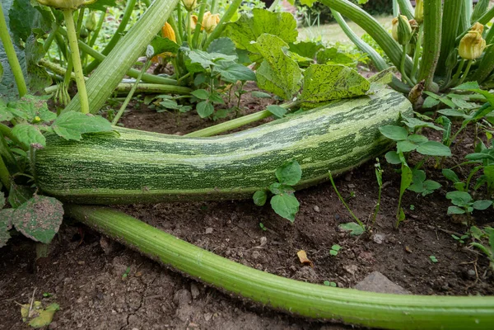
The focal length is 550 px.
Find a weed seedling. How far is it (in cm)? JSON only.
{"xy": [282, 190], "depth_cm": 60.9}
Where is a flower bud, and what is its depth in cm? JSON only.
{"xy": [473, 43], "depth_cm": 70.0}
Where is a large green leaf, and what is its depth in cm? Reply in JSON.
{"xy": [261, 27], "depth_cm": 80.5}
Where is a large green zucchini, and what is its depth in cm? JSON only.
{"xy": [217, 155], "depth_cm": 61.7}
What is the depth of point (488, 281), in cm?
53.9
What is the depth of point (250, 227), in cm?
63.1
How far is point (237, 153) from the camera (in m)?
0.622
